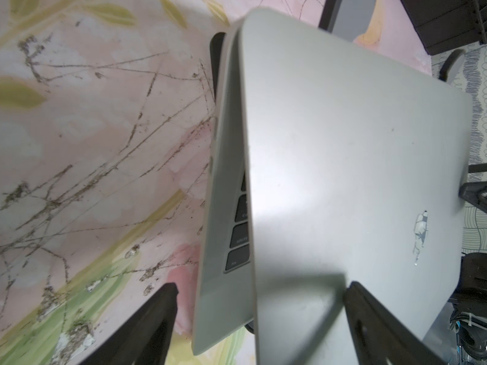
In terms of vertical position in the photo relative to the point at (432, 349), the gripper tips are further up.
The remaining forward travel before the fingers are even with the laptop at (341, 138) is 2.3 cm.
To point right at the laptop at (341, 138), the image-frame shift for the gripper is up.
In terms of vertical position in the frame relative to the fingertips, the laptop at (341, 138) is further up.
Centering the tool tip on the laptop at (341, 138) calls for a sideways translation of 3.4 cm to the right.
